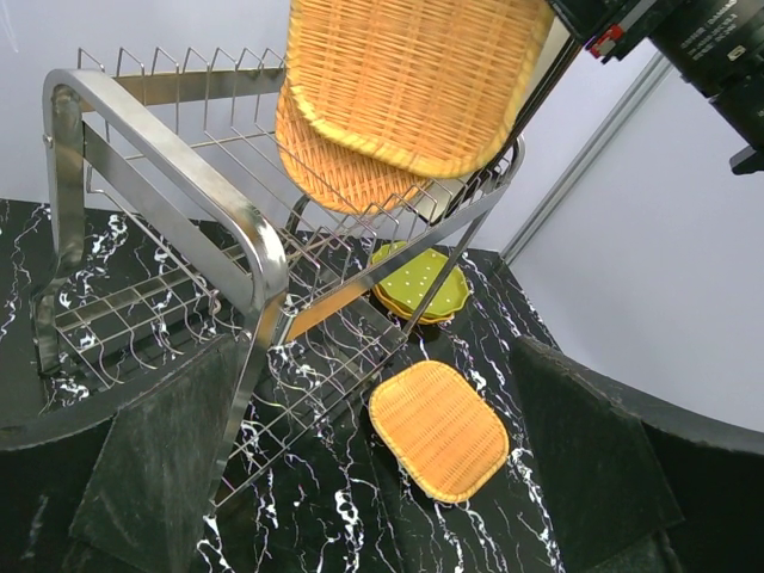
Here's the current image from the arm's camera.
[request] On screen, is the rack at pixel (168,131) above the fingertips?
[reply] Yes.
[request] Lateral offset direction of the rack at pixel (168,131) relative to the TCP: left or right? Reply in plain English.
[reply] The rack at pixel (168,131) is positioned to the gripper's left.
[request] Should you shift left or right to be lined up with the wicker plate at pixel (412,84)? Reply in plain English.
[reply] Relative to my fingers, the wicker plate at pixel (412,84) is on my right.
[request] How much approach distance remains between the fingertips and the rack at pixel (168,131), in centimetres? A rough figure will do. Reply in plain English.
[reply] Counting only the direction the gripper points, the rack at pixel (168,131) is ahead of the jaw tips by 15 centimetres.
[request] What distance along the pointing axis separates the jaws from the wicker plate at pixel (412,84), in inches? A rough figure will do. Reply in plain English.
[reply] The approach depth from the fingertips to the wicker plate at pixel (412,84) is about 12 inches.
